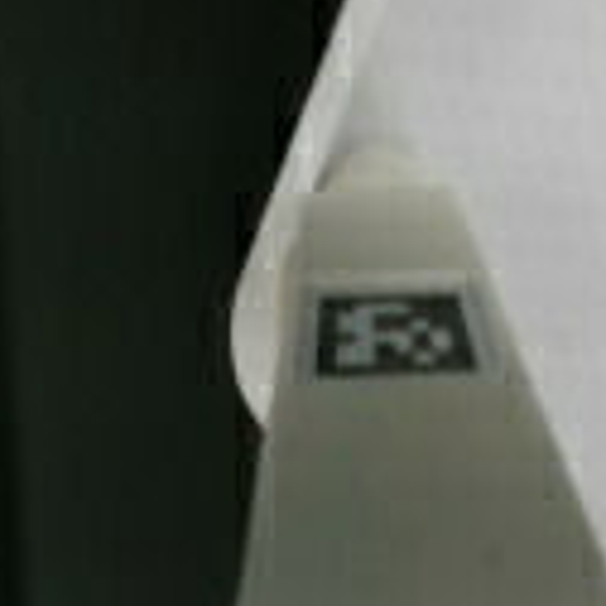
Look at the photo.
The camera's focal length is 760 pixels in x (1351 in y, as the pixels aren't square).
Quick one: depth of the spot at column 214, row 252, in centimeters? Return JSON. -> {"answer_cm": 18.7}
How distant is the spot at column 560, row 141 from the spot at column 526, row 132, in centimeters? Return JSON. -> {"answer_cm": 0.8}
Q: distance between the spot at column 113, row 425 and the spot at column 339, row 189, in centimeters? Return JSON. -> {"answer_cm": 6.8}
Compute the norm of the vector from the spot at column 64, row 266 to the spot at column 170, row 324. Measure in centimeters. Return JSON. -> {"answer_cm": 2.7}
What distance separates the spot at column 339, row 189 from the camera, in centimeters? Return JSON. -> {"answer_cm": 18.0}
Less than 7 cm from the camera: is that where the spot at column 560, row 141 is? Return JSON. -> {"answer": false}
camera to the spot at column 170, row 324 distance pls
Measure in centimeters. Return JSON. -> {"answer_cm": 19.1}
What distance is the spot at column 113, row 425 from the camera at, in centimeters? Return JSON. -> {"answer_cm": 19.7}
